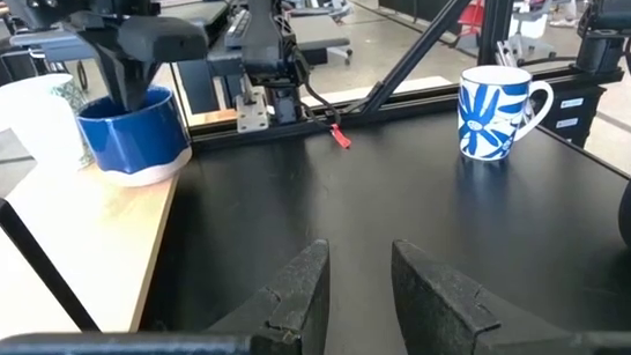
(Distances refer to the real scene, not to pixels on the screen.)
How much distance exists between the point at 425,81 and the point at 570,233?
469mm

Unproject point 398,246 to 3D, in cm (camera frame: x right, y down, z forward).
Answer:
(2.3, 1.9, 10.1)

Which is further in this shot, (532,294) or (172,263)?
(172,263)

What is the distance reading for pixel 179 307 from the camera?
33.2 centimetres

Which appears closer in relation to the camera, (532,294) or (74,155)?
(532,294)

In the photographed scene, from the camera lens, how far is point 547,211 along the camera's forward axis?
0.390 meters

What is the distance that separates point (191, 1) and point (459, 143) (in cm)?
101.7

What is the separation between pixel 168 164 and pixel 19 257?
0.527 feet

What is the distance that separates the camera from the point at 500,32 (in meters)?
0.605

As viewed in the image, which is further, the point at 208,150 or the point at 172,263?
the point at 208,150

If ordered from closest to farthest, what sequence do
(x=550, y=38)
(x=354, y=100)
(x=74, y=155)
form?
(x=74, y=155) < (x=354, y=100) < (x=550, y=38)

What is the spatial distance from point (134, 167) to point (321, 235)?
0.216 metres

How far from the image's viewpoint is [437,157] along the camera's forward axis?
508 mm

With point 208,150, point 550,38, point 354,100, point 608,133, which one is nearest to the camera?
point 208,150

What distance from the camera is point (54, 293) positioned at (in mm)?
193

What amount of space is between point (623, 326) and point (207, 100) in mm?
925

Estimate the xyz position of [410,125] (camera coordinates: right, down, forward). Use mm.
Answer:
(154, -84, 603)

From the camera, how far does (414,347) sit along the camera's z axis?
8.3 centimetres

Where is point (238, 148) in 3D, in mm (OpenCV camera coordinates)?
(-120, -45, 594)

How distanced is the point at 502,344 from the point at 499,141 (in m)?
0.471

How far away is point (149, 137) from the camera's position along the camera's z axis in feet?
1.328

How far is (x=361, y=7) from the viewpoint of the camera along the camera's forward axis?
589.8 centimetres

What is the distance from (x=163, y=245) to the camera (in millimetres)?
410
